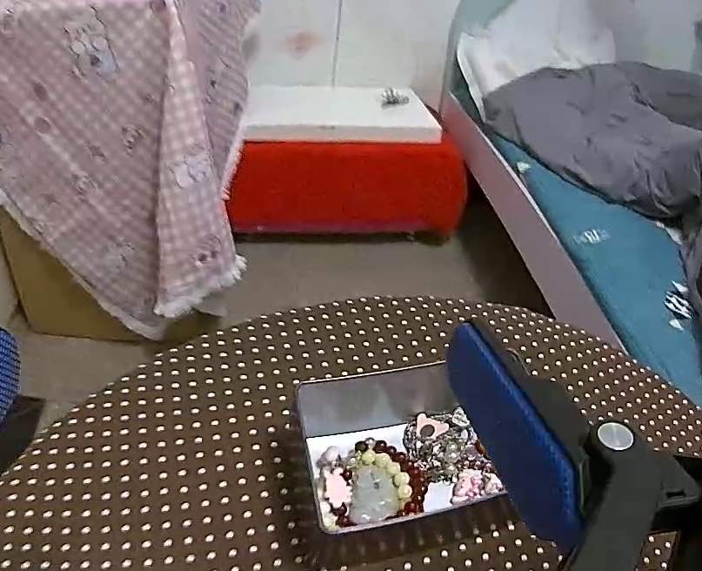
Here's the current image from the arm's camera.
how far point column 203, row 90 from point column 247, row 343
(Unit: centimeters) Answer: Close to 75.0cm.
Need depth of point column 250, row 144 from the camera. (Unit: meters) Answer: 1.349m or so.
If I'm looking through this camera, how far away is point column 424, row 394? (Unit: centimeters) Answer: I'd say 33.4cm.
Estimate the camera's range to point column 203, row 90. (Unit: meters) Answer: That's 0.978m.
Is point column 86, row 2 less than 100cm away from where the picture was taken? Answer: yes
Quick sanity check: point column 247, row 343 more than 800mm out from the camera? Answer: no
